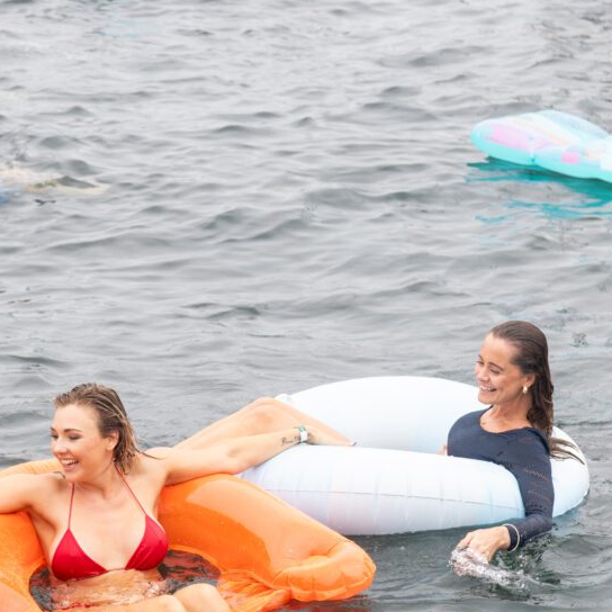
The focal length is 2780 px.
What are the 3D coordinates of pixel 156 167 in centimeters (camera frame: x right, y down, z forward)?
(-122, -114, 2283)

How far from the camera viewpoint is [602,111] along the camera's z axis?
25.1 m

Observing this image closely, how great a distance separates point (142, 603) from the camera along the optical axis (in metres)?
10.0

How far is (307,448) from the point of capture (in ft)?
38.9

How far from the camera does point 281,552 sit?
1090 cm

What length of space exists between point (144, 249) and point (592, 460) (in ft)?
21.4

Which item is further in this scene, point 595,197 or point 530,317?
point 595,197

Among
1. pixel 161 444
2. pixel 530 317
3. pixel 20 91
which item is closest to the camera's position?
pixel 161 444

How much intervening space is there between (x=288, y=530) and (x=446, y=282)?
24.3 ft

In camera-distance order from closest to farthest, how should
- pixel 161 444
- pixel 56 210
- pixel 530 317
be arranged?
pixel 161 444, pixel 530 317, pixel 56 210

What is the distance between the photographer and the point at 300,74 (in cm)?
2791

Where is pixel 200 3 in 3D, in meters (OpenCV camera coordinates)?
(-1.25, -3.58, 32.94)

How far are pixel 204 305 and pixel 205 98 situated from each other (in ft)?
29.9

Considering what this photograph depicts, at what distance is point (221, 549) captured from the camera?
1133 centimetres

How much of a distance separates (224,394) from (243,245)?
15.1ft

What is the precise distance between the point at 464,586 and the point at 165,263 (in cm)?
812

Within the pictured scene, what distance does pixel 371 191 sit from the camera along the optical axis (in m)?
21.6

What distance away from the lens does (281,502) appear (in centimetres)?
1130

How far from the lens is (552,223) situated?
20.3 meters

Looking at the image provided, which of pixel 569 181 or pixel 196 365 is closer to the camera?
pixel 196 365

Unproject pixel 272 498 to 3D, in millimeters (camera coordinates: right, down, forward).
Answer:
(-135, 784, 11305)

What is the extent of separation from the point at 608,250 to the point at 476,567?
843 centimetres

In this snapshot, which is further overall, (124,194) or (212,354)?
(124,194)
